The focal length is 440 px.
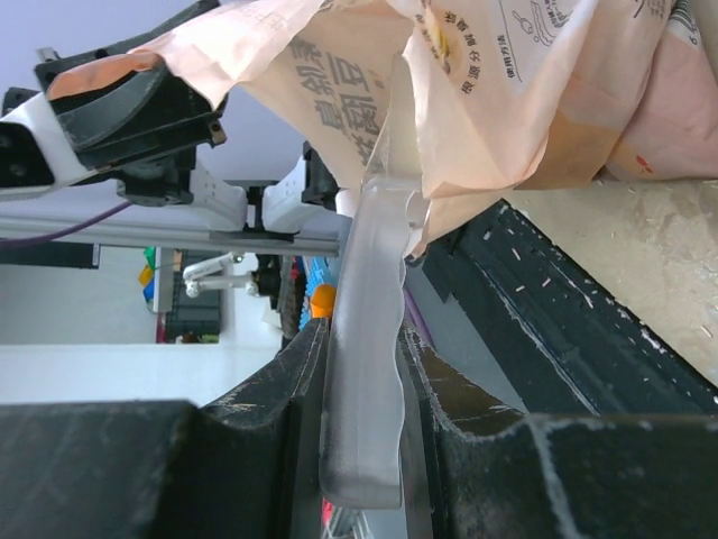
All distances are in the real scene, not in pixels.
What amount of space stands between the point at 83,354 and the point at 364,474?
2992mm

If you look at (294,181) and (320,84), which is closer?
(320,84)

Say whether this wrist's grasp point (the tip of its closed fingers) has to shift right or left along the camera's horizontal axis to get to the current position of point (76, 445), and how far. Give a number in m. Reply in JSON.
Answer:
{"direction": "left", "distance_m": 0.020}

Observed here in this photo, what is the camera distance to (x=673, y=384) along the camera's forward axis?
0.236 m

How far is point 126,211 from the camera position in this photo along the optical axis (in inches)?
27.14

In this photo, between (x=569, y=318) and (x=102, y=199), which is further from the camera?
(x=102, y=199)

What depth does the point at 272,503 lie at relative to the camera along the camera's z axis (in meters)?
0.061

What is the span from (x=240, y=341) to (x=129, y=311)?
2.525 ft

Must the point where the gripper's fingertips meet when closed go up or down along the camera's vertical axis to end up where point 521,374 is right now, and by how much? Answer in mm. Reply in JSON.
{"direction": "down", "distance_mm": 59}

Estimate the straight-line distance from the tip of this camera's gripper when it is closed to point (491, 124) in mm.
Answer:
83

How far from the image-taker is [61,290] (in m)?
2.880

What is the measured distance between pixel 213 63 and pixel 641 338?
264 mm

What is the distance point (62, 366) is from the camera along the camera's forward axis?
248.1cm

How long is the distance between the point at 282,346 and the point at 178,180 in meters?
2.407

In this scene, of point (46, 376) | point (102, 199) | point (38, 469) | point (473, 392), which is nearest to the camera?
point (38, 469)

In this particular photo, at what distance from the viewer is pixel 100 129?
0.265 m

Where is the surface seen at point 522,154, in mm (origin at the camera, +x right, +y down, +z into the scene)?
(53, -42, 152)

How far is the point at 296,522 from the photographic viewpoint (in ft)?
0.256

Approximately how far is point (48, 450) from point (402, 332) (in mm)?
102

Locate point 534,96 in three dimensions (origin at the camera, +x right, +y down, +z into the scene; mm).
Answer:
(61, -66, 160)

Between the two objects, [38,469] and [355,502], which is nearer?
[38,469]

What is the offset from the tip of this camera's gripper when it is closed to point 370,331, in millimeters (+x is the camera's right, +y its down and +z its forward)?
(2, -2, -22)

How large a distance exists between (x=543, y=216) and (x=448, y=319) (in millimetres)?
154

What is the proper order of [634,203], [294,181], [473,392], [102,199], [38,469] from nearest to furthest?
[38,469] < [473,392] < [634,203] < [294,181] < [102,199]

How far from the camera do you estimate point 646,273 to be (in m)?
0.256

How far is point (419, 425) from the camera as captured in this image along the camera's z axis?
0.265 feet

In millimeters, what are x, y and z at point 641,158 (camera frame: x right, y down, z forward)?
(142, -61, 227)
